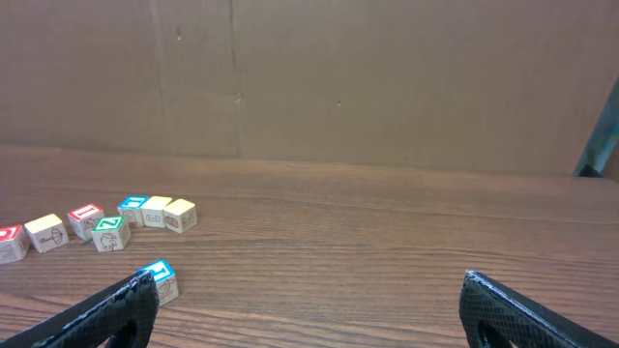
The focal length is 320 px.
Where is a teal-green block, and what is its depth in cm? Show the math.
Location: (109, 232)
Edges: (109, 216), (114, 251)
Apparent size = sqrt((114 - 109)^2 + (251 - 216)^2) = 35 px
Real size: about 4.2 cm
Depth = focal length * real size / apparent size = 320 * 4.2 / 35 = 38.4 cm
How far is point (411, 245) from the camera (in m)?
0.40
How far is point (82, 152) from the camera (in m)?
0.65
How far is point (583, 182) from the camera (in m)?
0.59
